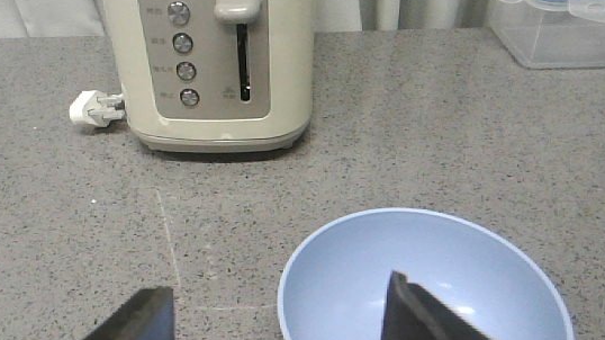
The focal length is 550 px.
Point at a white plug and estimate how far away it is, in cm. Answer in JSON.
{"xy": [92, 107], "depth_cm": 46.0}
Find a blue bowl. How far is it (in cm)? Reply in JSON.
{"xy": [335, 278], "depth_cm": 30.8}
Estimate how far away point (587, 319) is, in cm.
31.9
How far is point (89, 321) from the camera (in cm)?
32.3
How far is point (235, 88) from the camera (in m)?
0.39
